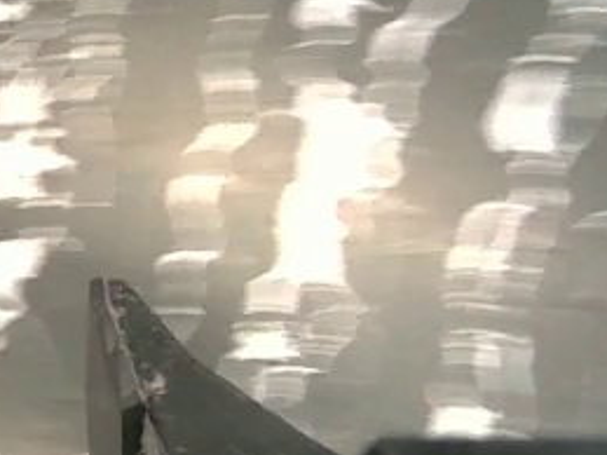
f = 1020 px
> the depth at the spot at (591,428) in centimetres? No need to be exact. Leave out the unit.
35
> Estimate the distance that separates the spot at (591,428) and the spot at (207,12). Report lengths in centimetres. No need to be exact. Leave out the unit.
17
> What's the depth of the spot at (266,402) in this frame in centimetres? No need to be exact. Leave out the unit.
33
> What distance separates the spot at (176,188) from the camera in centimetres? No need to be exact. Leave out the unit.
33
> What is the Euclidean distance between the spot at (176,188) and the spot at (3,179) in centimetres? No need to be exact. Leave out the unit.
6
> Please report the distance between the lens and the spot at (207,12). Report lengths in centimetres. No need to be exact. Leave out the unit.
33
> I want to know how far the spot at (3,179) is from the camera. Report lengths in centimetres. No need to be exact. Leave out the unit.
32
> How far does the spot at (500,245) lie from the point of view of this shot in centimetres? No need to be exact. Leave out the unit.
34
